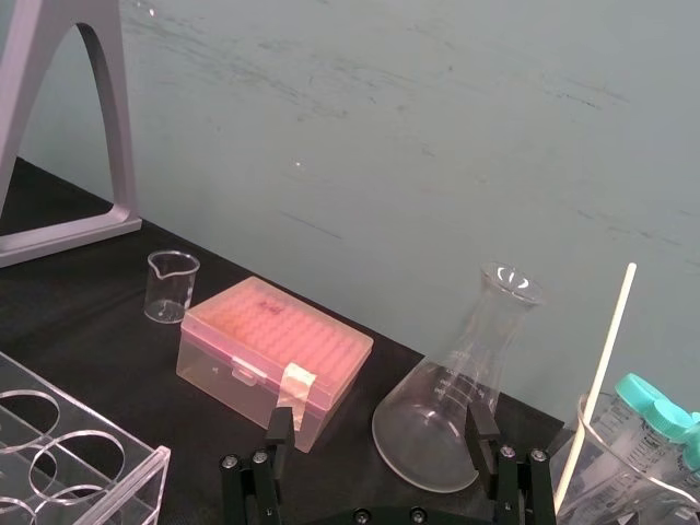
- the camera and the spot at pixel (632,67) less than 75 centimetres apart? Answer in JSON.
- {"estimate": true}
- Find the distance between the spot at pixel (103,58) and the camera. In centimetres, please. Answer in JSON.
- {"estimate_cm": 34.7}
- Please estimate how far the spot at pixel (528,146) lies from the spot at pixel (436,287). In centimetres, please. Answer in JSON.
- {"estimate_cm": 24.5}
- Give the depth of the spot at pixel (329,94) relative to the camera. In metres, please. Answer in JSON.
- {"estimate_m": 0.642}
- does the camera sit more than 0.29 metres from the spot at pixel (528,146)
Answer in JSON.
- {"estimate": true}
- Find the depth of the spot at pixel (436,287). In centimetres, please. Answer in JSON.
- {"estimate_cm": 68.5}
